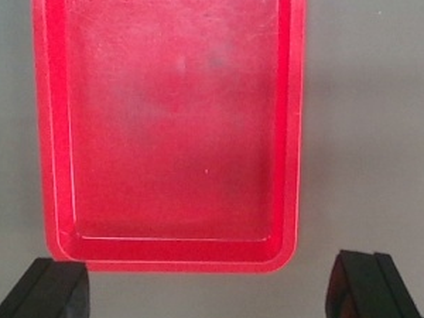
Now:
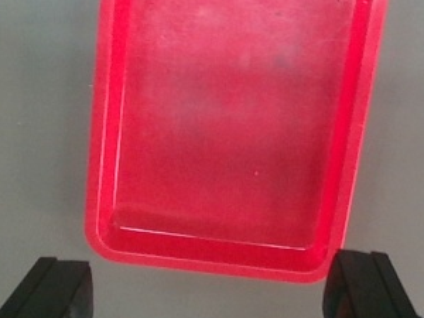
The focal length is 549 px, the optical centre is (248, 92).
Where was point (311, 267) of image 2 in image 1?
[271, 257]
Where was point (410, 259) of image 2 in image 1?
[368, 239]
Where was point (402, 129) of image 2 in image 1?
[341, 113]
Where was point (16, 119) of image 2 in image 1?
out of view
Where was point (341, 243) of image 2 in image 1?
[295, 232]
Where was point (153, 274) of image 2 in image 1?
[121, 280]
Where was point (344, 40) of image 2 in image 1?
[273, 33]
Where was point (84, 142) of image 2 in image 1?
[38, 158]
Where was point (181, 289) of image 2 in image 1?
[150, 291]
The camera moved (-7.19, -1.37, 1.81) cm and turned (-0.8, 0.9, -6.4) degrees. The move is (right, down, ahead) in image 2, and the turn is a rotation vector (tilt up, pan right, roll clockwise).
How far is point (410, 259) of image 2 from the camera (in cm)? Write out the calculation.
Match in image 1: (368, 239)
Lens distortion: small
With the camera's turn undone = (368, 239) rotated by (0.8, -0.9, 6.4) degrees = (342, 242)
Shift in x = 342 − 410 = -68 px
Pixels from centre = 342 − 248 = 94 px
Depth = (focal length × move right − pixels from centre × move ahead) / shift = (549 × (-7.19) − 94 × 1.81) / (-68) = (-3947.31 − 170.14) / (-68) = -4117.45 / (-68) = 60.6 cm
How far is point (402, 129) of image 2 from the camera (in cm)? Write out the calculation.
Match in image 1: (341, 113)
Lens distortion: small
With the camera's turn undone = (341, 113) rotated by (0.8, -0.9, 6.4) degrees = (330, 115)
Shift in x = 330 − 402 = -72 px
Pixels from centre = 330 − 248 = 82 px
Depth = (focal length × move right − pixels from centre × move ahead) / shift = (549 × (-7.19) − 82 × 1.81) / (-72) = (-3947.31 − 148.42) / (-72) = -4095.73 / (-72) = 56.9 cm
